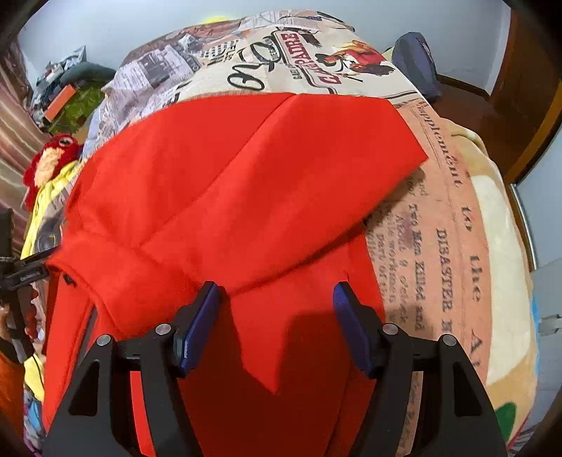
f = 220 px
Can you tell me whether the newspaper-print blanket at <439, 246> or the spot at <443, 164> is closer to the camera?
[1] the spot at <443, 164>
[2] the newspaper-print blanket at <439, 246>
[2] the newspaper-print blanket at <439, 246>
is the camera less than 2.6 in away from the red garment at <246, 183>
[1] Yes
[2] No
[2] No
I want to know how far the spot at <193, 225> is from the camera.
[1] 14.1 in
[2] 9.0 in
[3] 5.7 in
[3] 5.7 in
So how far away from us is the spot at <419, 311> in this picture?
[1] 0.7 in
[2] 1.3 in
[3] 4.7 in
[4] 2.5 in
[3] 4.7 in
